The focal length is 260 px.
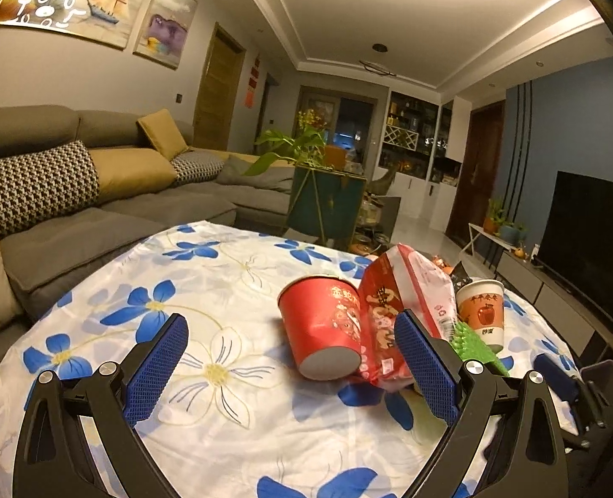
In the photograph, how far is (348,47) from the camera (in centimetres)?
300.4

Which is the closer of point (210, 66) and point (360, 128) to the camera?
point (210, 66)

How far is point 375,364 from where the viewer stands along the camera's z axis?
19.5 centimetres

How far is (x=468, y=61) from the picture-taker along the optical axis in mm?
2209

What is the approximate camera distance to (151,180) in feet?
4.018

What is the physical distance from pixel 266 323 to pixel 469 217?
12.814ft

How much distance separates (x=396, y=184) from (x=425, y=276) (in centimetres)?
467.6

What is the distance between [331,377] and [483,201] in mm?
3703

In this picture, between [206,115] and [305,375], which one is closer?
[305,375]

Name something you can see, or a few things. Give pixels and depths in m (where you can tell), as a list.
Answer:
- grey sofa (84, 212): 0.765 m
- green foam net sleeve (474, 349)
- bin (603, 381)
- red paper cup (322, 328): 0.189 m
- flowered tablecloth (219, 381): 0.164 m

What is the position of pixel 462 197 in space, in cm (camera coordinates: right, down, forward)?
(251.0, -81.1, 350.7)

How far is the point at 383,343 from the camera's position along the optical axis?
0.686ft

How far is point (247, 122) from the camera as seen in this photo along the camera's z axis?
3.529m

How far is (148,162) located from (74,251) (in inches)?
37.58

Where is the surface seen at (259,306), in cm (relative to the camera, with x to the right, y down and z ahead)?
(-4.9, 6.0, 26.1)

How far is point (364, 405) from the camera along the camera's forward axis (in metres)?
0.178

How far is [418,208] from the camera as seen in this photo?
442.0 centimetres

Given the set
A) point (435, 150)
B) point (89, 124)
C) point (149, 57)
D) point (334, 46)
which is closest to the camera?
point (89, 124)
